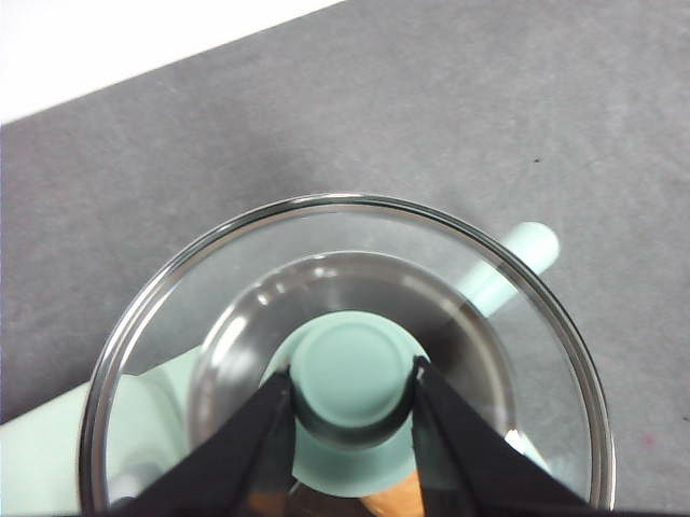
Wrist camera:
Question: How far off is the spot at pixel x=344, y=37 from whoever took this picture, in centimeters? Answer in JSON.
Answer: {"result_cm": 54.0}

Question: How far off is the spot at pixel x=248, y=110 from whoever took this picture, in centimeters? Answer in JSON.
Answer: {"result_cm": 48.7}

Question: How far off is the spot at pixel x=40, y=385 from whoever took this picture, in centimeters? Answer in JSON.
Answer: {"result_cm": 36.3}

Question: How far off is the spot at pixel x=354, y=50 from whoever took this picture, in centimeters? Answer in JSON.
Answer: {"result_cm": 53.2}

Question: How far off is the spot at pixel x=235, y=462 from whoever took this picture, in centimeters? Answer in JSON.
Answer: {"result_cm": 7.8}

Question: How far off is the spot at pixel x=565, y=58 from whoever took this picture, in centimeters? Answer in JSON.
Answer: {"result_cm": 54.3}

